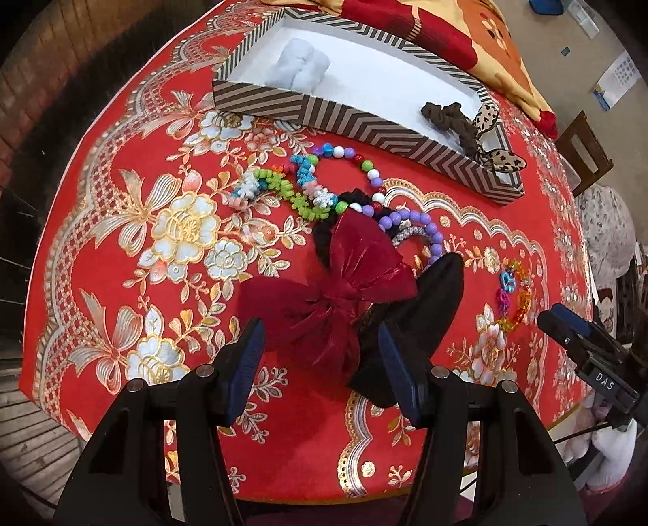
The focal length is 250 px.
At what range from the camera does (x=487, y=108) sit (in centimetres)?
21.7

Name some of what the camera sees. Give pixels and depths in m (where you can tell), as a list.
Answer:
- black pouch [412, 319]: 0.134 m
- multicoloured bead string [357, 166]
- purple bead bracelet [421, 226]
- dark red bow [328, 291]: 0.141 m

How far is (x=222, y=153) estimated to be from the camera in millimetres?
172

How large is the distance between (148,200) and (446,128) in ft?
0.988

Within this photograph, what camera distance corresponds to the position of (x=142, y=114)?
0.537ft

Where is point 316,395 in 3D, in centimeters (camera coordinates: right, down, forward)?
(-0.3, 8.6, 15.0)

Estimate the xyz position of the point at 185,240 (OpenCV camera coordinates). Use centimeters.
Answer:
(-9.2, -1.7, 15.3)

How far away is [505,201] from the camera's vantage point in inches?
8.81

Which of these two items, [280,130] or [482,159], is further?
[482,159]

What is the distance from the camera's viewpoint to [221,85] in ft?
0.488

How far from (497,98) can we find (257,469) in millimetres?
682

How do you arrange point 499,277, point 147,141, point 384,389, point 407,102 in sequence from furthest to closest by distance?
point 407,102
point 499,277
point 147,141
point 384,389

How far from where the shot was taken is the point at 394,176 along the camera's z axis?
0.202m

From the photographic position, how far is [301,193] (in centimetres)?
17.3

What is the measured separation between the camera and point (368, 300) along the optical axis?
13.8 centimetres

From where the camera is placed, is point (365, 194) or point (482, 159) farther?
point (482, 159)

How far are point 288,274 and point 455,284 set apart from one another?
0.359 ft

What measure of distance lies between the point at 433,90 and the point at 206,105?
0.963 feet
